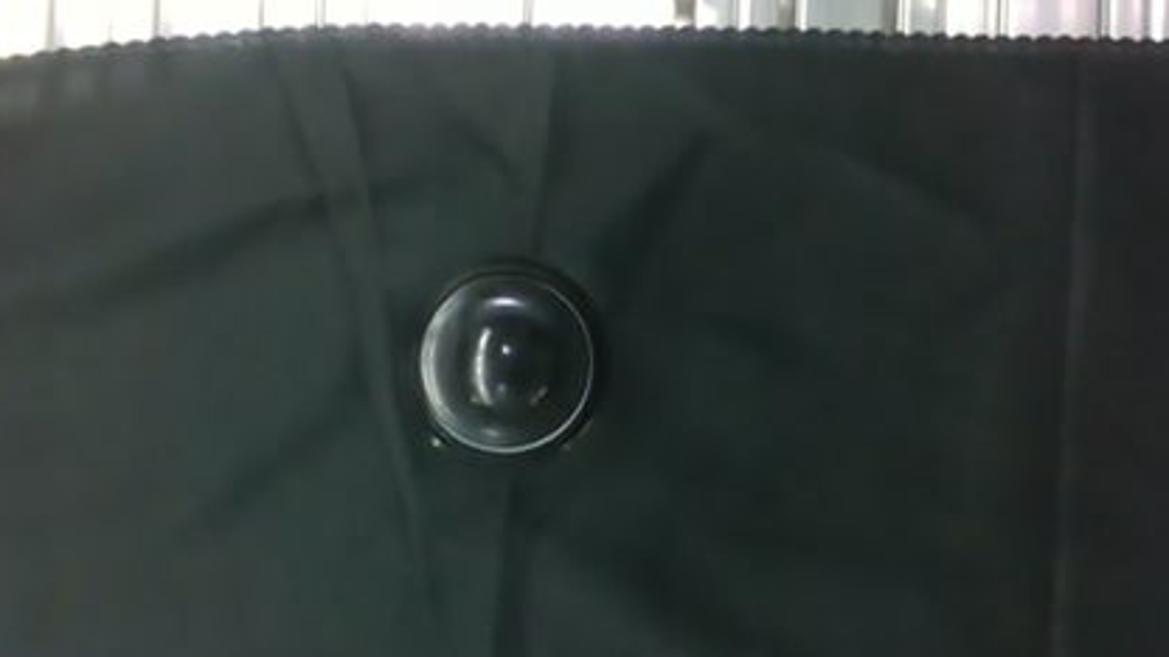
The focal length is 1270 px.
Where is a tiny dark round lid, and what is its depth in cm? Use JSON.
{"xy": [512, 329], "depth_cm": 37.1}
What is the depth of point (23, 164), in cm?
47.0
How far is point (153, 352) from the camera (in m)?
0.473
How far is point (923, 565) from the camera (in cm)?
48.6
